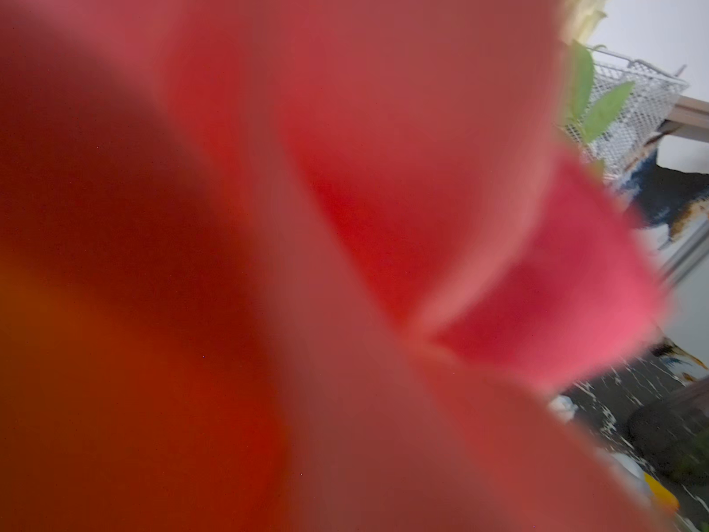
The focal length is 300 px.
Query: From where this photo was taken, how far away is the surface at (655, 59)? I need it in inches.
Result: Depth: 16.9 inches.
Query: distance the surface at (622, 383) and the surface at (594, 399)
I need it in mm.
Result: The distance is about 100 millimetres.
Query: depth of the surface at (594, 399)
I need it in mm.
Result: Roughly 545 millimetres from the viewpoint.
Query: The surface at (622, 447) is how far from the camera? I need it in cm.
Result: Around 48.4 centimetres.
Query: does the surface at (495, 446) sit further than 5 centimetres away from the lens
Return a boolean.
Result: True
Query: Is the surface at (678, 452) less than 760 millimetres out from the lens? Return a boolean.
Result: True
